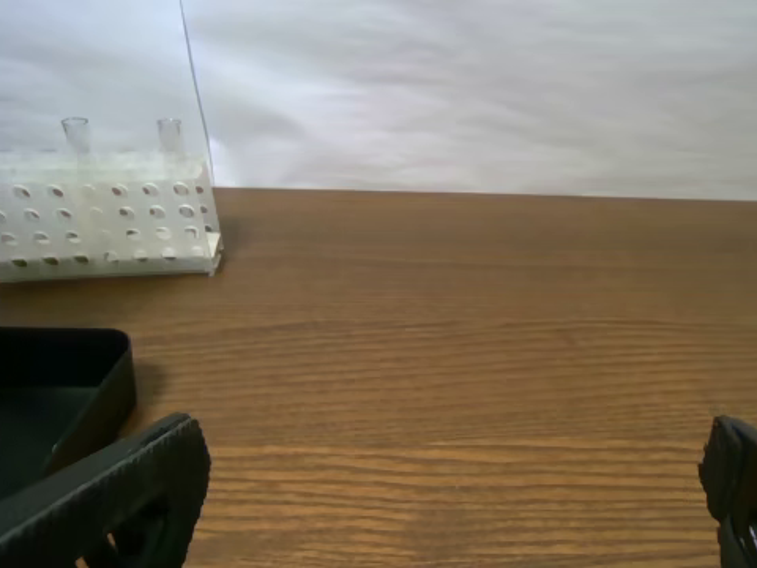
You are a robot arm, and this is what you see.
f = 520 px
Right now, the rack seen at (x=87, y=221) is 434 millimeters from the gripper tips.
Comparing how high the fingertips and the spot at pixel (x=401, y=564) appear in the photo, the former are higher.
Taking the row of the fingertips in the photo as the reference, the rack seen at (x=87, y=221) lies above it.
